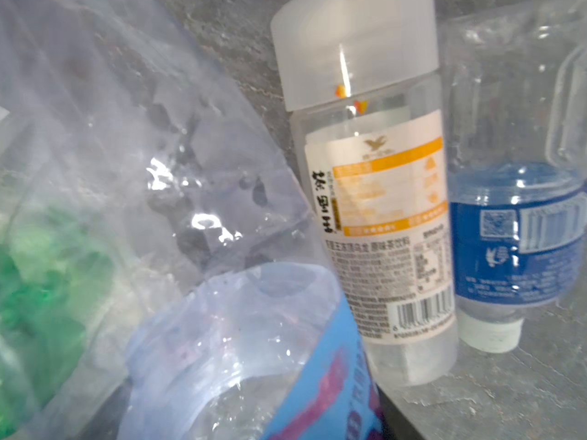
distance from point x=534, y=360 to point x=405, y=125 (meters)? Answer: Around 0.259 m
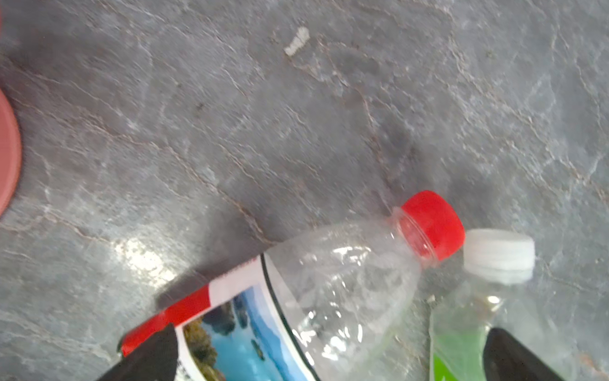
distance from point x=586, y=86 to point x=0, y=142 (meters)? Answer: Around 0.330 m
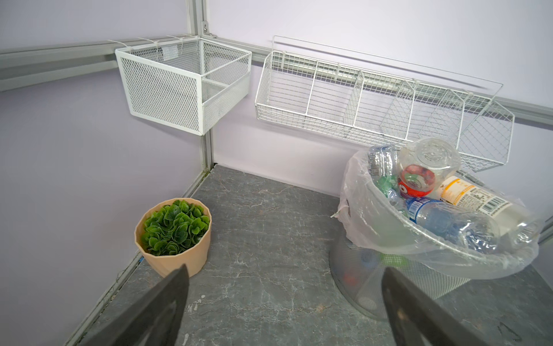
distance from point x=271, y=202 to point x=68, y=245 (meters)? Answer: Around 0.461 m
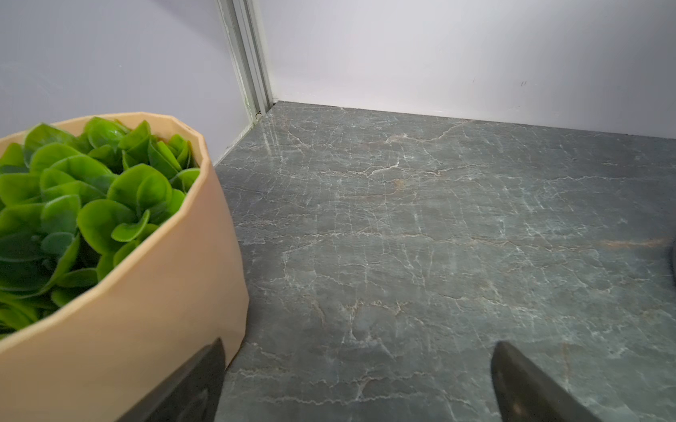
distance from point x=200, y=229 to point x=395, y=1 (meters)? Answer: Around 0.364 m
